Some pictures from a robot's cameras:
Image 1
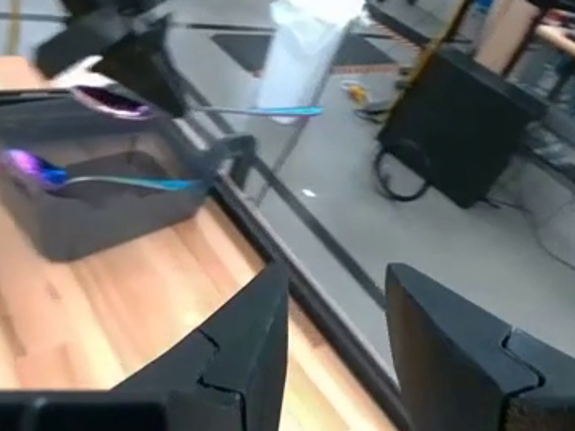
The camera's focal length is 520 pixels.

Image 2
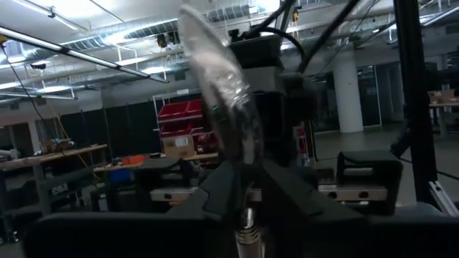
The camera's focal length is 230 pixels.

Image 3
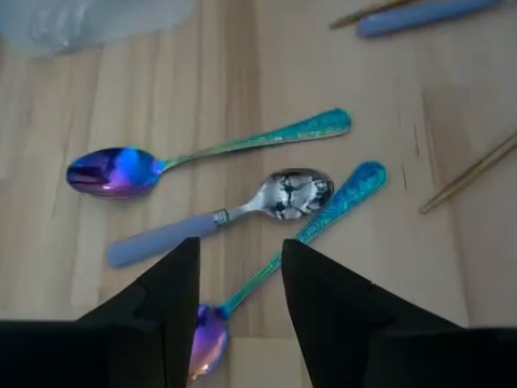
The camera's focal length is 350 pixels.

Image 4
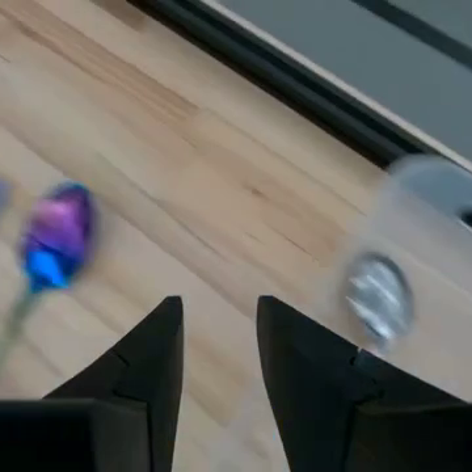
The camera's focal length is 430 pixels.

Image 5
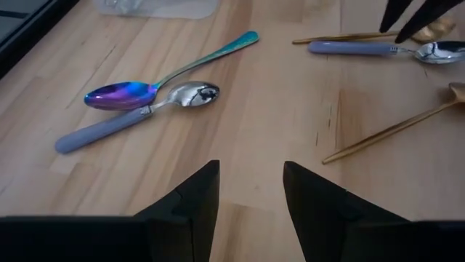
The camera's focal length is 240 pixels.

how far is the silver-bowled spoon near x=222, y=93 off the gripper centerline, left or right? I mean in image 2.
left by 0.5 inches

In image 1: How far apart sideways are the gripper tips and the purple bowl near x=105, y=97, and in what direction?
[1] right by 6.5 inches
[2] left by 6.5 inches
2

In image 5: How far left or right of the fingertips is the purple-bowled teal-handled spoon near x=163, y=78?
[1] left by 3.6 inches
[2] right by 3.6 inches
1

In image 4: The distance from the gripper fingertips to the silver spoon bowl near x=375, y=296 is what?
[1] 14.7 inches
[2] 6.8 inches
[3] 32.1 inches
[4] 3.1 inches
2

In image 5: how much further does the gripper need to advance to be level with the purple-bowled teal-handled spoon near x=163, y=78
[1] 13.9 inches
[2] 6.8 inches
2

